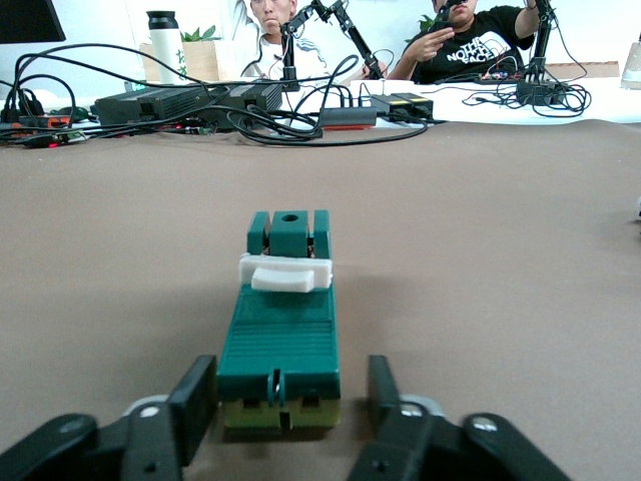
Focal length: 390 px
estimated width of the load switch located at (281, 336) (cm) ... 4.2
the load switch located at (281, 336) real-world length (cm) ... 9.7
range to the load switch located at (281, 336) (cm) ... 14.6
